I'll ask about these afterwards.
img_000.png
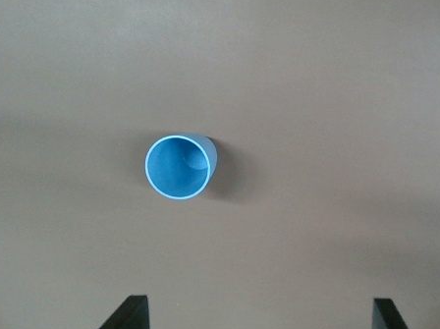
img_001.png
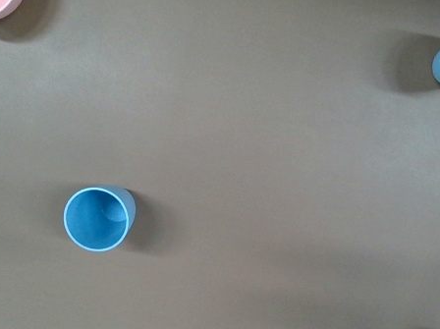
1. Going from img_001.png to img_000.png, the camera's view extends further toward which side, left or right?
left
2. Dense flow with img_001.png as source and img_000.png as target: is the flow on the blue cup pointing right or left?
right
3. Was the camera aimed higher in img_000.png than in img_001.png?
no
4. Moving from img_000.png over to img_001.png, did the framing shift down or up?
up
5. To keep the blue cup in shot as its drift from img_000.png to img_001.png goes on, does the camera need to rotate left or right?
left
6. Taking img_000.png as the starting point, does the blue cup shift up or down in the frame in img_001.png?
down
